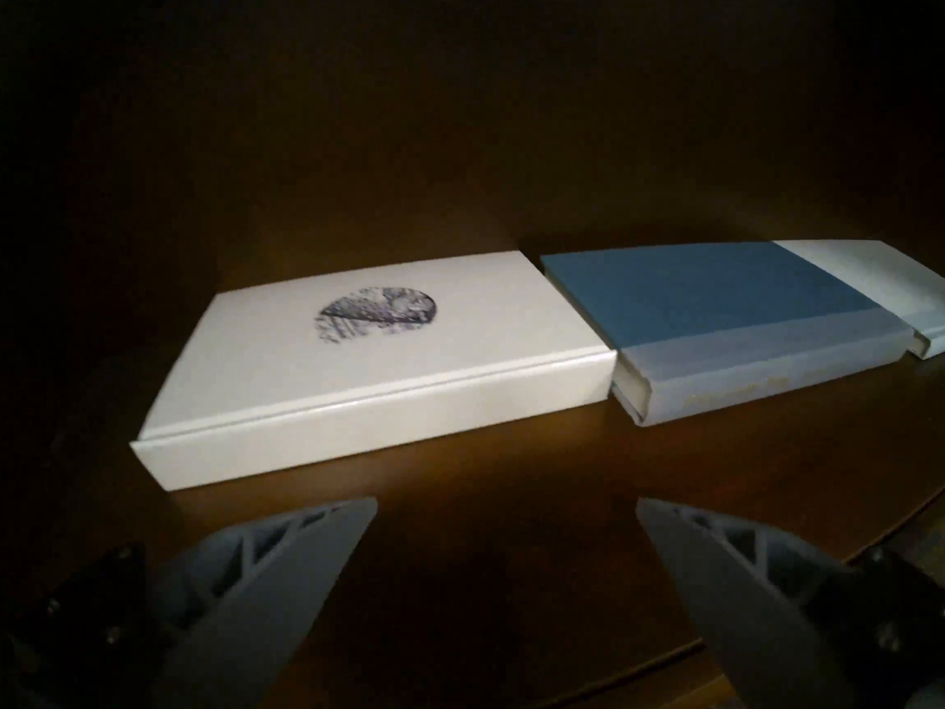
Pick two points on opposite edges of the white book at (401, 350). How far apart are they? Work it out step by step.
Actual span ≈ 23.1 cm
Edge pixels: (155, 400), (579, 315)
Apparent span = √((579 − 155)² + (400 − 315)²) = 432 px
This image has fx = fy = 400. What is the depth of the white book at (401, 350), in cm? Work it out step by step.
Distance = focal length × actual span ÷ apparent span = 400 × 23.1 ÷ 432 = 21.4 cm
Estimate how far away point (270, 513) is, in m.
0.167
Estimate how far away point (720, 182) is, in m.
0.329
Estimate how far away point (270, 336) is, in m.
0.216
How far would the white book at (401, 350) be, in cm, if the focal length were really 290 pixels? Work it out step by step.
Distance = focal length × actual span ÷ apparent span = 290 × 23.1 ÷ 432 = 15.5 cm
